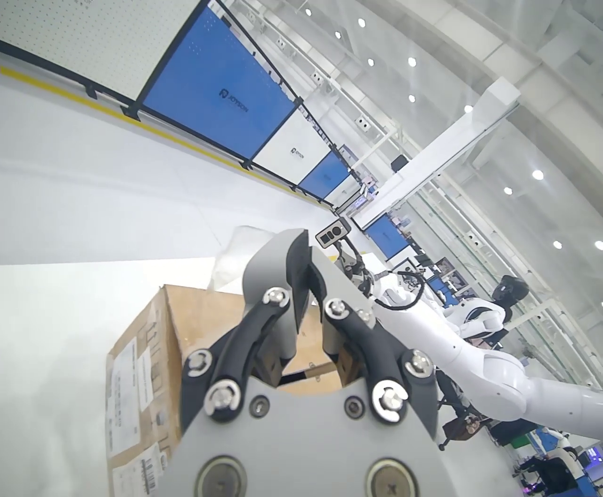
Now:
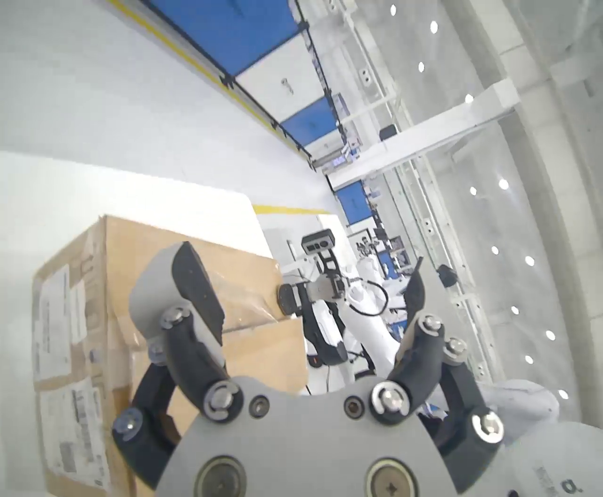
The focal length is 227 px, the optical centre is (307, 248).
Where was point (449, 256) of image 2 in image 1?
[508, 265]
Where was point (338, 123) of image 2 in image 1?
[350, 169]
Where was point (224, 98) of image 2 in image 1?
[245, 178]
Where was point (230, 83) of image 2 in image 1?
[248, 165]
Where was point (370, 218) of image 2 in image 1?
[408, 247]
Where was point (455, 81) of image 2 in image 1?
[449, 99]
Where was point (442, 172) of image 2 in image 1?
[468, 182]
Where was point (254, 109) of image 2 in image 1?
[272, 180]
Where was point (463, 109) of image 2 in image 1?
[466, 120]
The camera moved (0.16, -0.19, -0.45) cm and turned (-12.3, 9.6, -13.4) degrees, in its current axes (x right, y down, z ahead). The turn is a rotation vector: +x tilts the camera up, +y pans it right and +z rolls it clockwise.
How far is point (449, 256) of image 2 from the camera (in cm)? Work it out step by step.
Match in image 1: (508, 265)
Lens distortion: too large to triangulate
Estimated depth ≈ 741.6 cm
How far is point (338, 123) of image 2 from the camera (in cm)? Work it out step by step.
Match in image 1: (350, 169)
Lens distortion: small
With the camera's turn undone = (350, 169) rotated by (12.3, -9.6, 13.4) degrees = (338, 121)
Parallax in y = 121 - 123 = -2 px, too small to triangulate
Estimated depth ≈ 504.9 cm
